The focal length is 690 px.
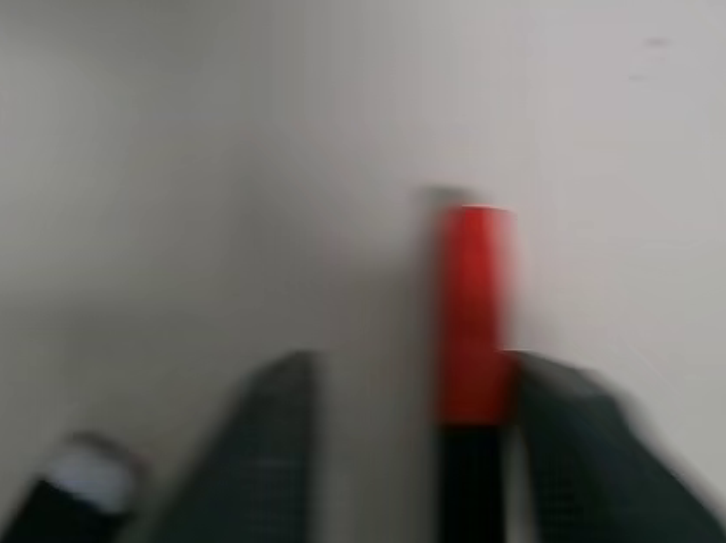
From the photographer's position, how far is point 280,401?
92 millimetres

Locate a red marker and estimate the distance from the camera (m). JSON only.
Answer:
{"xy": [471, 316], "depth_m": 0.097}

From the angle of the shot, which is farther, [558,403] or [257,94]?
[257,94]

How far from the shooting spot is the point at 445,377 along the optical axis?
0.096 meters

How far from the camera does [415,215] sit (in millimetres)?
107

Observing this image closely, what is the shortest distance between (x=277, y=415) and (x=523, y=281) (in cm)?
4.2

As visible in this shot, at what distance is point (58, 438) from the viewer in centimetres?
9.1

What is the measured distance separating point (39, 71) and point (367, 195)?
0.177ft

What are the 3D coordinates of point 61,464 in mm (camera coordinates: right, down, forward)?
(-39, 25, 85)

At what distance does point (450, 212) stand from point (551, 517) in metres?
0.046

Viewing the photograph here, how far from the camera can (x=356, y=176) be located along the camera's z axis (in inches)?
4.24

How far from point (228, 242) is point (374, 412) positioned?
0.033 meters

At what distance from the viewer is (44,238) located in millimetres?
99

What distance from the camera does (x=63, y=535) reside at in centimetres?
8.2

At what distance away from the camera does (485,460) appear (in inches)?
3.99

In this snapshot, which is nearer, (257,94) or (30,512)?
(30,512)

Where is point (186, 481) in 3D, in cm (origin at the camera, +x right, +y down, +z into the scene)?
(-2.1, 2.5, 8.0)
